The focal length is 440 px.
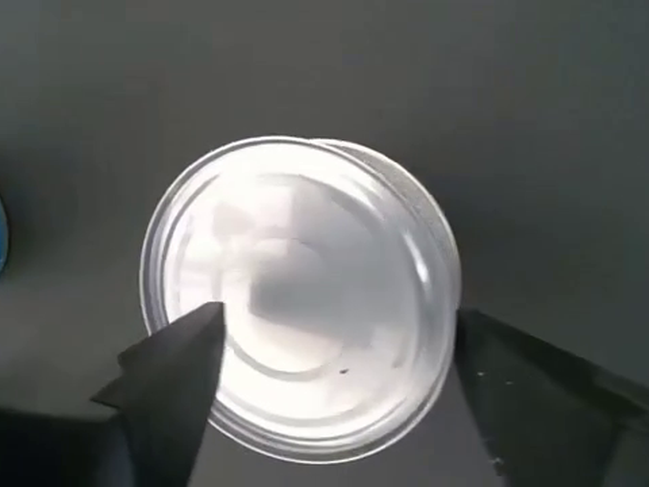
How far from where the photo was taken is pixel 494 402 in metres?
0.088

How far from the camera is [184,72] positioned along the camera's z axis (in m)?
0.190

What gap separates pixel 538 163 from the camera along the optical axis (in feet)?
0.516

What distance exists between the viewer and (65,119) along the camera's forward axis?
21.4 cm

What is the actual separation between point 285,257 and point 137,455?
58mm

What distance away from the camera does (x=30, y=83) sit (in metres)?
0.217

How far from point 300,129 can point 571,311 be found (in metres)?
0.123

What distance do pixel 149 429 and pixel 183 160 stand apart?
0.156 metres

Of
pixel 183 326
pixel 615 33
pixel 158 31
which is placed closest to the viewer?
pixel 183 326

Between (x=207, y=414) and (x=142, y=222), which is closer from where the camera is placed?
(x=207, y=414)

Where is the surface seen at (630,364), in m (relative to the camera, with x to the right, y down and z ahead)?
(0.108, 0.043, 0.161)

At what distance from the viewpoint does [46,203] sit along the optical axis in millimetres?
228

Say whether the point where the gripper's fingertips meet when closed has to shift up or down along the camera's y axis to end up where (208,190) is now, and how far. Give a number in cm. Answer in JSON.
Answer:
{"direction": "up", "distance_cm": 3.3}

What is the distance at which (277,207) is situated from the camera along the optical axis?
0.343 feet

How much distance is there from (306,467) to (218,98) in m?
0.175

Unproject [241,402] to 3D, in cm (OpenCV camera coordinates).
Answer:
(-2.3, 4.3, 11.9)

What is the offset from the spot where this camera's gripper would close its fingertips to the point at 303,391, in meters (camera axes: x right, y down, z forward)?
(-0.009, 0.019, 0.004)

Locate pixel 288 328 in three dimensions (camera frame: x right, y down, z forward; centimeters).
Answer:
(-0.9, 2.2, 11.2)

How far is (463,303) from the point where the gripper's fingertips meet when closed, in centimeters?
8.2

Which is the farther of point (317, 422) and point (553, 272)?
point (553, 272)

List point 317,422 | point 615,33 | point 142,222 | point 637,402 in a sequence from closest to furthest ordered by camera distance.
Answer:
point 637,402, point 317,422, point 615,33, point 142,222

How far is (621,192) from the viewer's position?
15.2cm

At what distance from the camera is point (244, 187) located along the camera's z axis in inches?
4.17

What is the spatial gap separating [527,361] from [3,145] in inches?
10.68

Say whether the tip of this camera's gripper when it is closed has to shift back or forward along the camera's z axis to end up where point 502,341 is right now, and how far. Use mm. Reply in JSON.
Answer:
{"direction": "back", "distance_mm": 23}

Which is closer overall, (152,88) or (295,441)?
(295,441)
